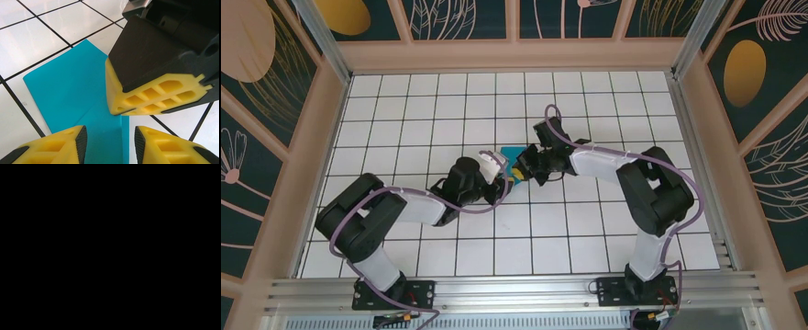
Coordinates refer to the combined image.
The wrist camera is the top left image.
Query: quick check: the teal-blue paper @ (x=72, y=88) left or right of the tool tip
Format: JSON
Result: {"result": "left"}
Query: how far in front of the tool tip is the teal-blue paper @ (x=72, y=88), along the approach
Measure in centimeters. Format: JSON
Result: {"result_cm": 7.6}
